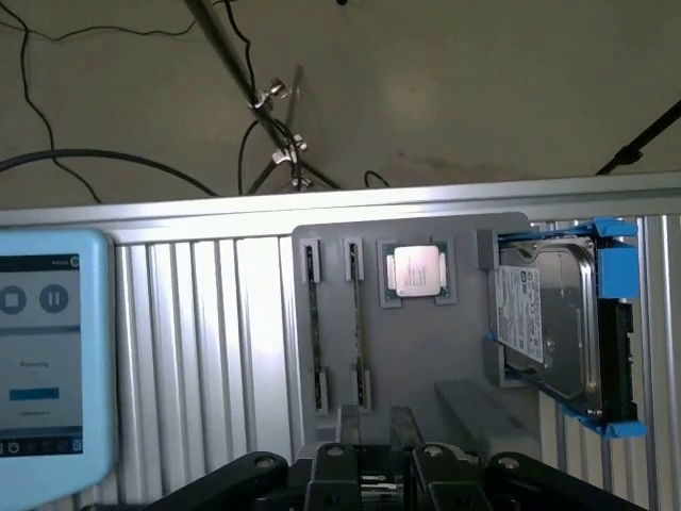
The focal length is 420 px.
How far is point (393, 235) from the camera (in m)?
0.362
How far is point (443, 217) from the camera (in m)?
0.364
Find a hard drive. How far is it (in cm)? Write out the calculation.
Position in the image: (564, 335)
Edge pixels: (557, 239), (569, 406)
Size in the image = sqrt((569 - 557)**2 + (406 - 239)**2) = 167 px
Physical size ~ 9.8 cm
Depth = focal length * physical size / size in the image = 420 * 9.8 / 167 = 24.6 cm
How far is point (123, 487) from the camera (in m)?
0.370
